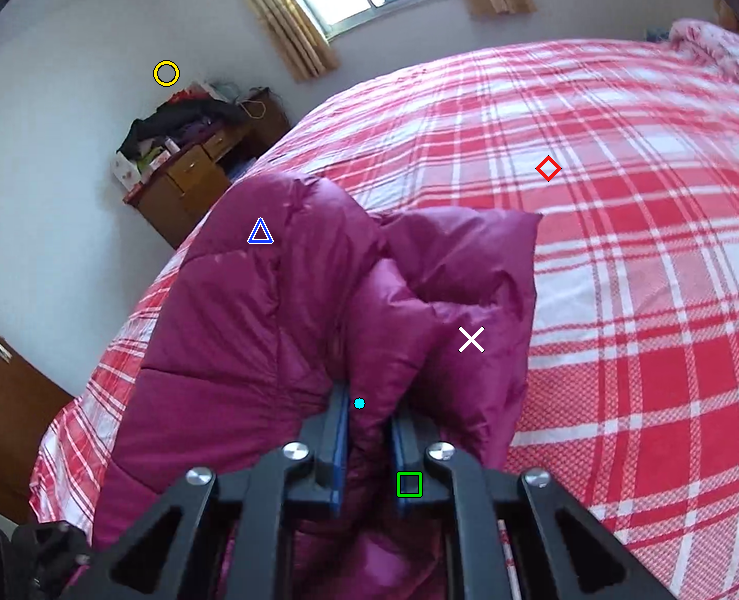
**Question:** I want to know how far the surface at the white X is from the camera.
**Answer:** approximately 10.2 cm

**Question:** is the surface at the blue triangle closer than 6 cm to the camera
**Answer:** no

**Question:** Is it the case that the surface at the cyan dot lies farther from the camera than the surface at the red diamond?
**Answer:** no

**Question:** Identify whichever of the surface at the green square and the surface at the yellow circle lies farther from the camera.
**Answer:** the surface at the yellow circle

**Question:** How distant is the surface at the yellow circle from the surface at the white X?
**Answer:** approximately 282.1 cm

